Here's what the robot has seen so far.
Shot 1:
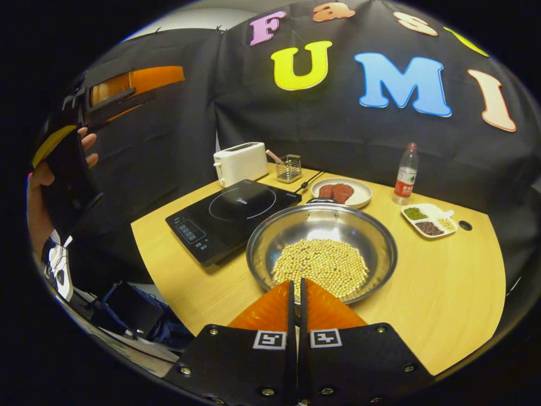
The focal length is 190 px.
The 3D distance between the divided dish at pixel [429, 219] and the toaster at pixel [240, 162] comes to 26.3 in.
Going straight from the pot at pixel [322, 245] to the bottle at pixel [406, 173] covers 14.4 in.
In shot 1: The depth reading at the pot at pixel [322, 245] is 13.8 in.
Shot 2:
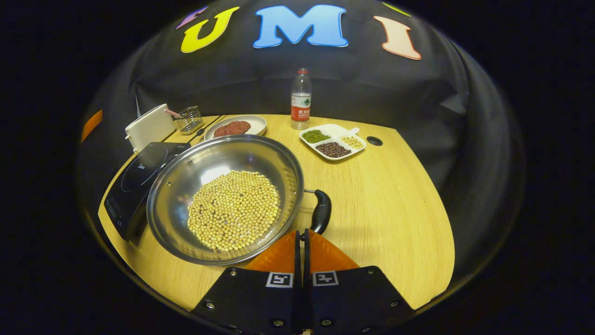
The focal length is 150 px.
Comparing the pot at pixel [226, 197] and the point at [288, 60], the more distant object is the point at [288, 60].
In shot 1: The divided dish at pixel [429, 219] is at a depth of 13.9 in.
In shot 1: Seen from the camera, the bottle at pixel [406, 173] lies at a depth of 16.8 in.
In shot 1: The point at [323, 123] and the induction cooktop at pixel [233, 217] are 22.4 in apart.
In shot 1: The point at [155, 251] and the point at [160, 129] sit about 38.9 in from each other.
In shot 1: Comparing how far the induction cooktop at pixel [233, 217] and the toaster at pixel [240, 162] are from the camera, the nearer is the induction cooktop.
